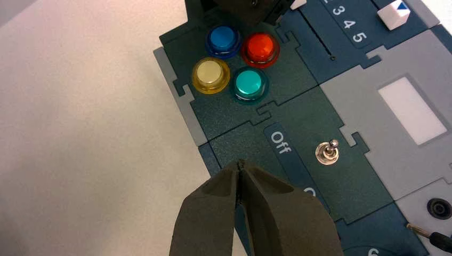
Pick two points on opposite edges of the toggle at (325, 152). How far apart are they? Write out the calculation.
True span ~ 1.6 cm
Endpoints: (315, 154), (338, 151)
Span in the image = sqrt((338 - 315)**2 + (154 - 151)**2) = 23 px
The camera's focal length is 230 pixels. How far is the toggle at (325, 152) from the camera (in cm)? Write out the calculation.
Distance = focal length * true span / span in the image = 230 * 1.6 / 23 = 16.0 cm
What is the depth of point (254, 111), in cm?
18.1
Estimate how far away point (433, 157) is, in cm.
15.9
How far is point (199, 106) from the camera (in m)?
0.188
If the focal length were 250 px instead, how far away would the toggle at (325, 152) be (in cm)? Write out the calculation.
Distance = focal length * true span / span in the image = 250 * 1.6 / 23 = 17.4 cm
